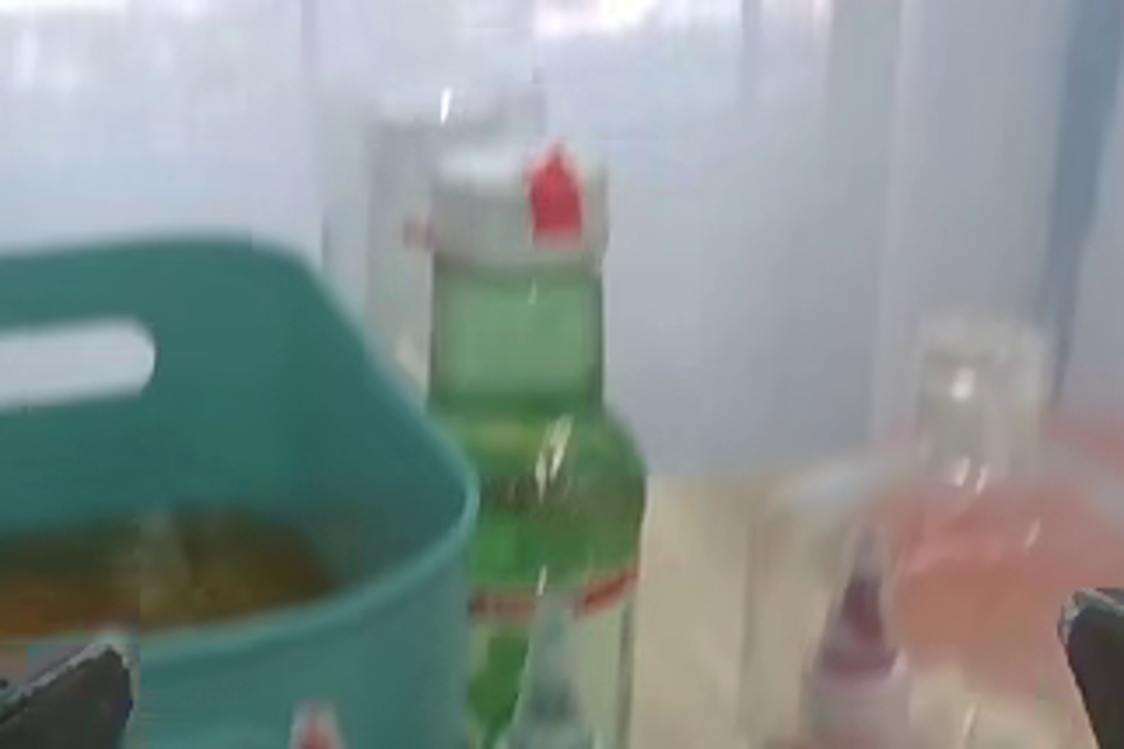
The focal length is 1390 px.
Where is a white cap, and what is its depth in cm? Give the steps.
Location: (512, 208)
Edge pixels: (432, 206), (604, 206)
Apparent size = 604 − 432 = 172 px
Real size ≈ 3.8 cm
Depth = focal length × real size / apparent size = 1390 × 3.8 / 172 = 30.7 cm
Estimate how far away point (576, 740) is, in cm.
23.6
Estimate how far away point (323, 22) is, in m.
0.65
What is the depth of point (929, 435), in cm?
31.6
